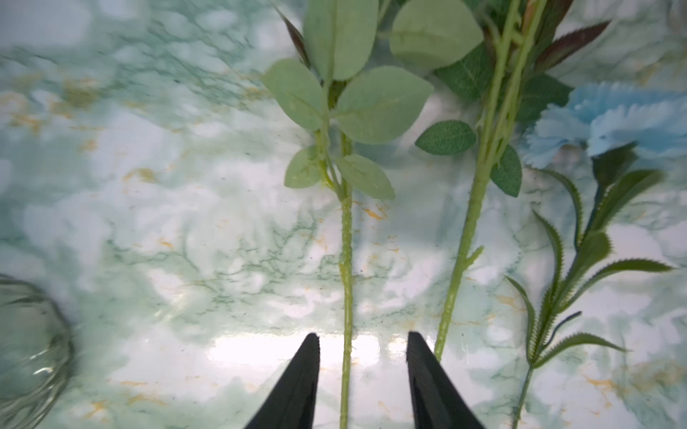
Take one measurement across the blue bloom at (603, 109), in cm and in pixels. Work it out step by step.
Actual span ≈ 3.1 cm
Opposite edges: (602, 82), (606, 151)
Span in the image = √((606 − 602)² + (151 − 82)²) = 69 px
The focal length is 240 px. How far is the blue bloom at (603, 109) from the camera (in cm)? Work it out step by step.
Depth = focal length × actual span / span in the image = 240 × 3.1 / 69 = 10.8 cm
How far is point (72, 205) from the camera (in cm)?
15.2
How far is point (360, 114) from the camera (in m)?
0.116
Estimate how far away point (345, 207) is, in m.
0.145
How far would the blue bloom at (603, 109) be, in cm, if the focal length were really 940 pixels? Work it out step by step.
Depth = focal length × actual span / span in the image = 940 × 3.1 / 69 = 42.2 cm
